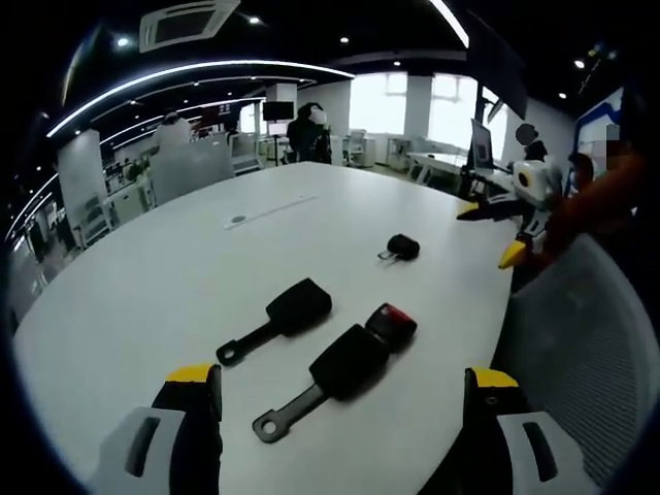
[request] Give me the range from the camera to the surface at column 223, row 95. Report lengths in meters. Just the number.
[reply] 4.452
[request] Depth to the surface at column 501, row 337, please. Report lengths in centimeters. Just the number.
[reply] 25.6
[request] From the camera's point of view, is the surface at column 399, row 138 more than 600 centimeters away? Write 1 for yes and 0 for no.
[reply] 0
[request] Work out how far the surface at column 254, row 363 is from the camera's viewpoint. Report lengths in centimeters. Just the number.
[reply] 21.6
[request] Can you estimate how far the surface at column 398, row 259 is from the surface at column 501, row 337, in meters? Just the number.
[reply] 0.230
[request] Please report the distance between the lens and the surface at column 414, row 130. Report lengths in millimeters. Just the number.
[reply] 3860
